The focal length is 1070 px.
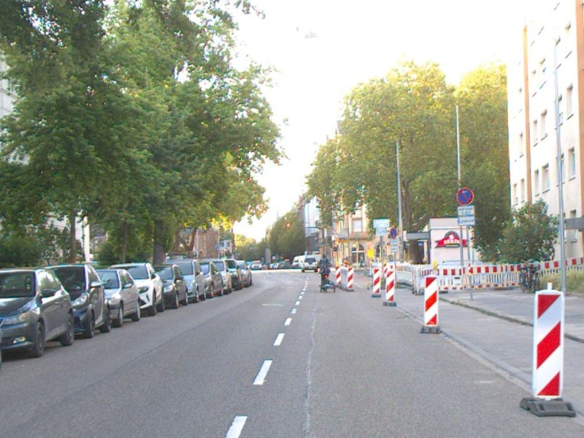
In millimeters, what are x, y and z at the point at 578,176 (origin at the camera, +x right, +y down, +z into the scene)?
(12910, -1824, 47576)

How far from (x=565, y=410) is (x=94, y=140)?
3121 centimetres

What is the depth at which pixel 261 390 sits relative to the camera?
505 inches

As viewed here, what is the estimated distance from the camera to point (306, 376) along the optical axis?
14522 mm

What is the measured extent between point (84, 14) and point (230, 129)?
131ft

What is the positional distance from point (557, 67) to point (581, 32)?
688 cm

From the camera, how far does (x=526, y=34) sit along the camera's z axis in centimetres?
6556

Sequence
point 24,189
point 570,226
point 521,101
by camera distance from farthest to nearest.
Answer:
point 521,101
point 570,226
point 24,189

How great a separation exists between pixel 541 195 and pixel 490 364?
4472 centimetres

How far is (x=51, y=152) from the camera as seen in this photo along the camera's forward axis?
38.8 metres

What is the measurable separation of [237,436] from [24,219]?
114ft

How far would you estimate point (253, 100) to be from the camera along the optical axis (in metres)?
65.6

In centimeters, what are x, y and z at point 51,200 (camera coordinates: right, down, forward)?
(-857, -62, 3861)

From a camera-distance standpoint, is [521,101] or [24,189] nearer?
[24,189]

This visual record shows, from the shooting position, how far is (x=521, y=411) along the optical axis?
1077 centimetres

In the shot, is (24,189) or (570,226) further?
(570,226)

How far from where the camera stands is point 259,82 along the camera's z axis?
6747 cm

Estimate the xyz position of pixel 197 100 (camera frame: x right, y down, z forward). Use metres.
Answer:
(-5.21, -6.27, 59.66)

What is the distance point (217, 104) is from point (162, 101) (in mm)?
10026

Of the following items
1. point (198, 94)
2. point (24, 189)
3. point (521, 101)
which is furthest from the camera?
point (521, 101)

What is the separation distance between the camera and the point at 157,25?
26073mm

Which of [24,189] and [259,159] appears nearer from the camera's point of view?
[24,189]

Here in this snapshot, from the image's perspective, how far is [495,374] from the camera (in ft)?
47.1
